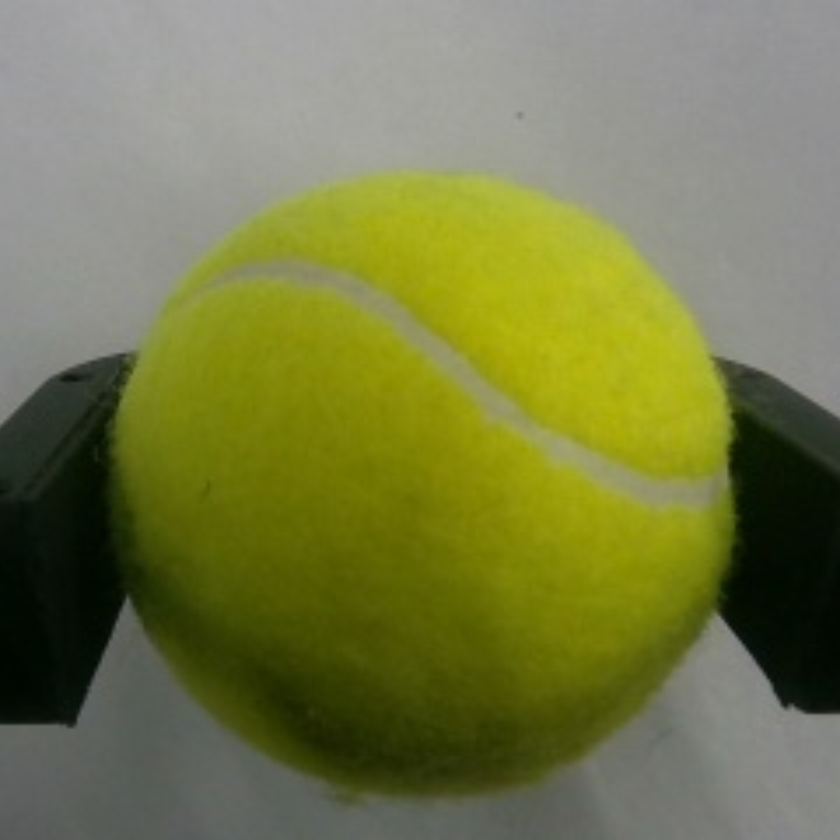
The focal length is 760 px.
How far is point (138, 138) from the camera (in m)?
0.116
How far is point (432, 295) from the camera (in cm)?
6.7
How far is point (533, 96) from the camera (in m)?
0.117
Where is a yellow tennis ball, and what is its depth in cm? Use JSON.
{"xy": [425, 421], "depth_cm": 6.5}
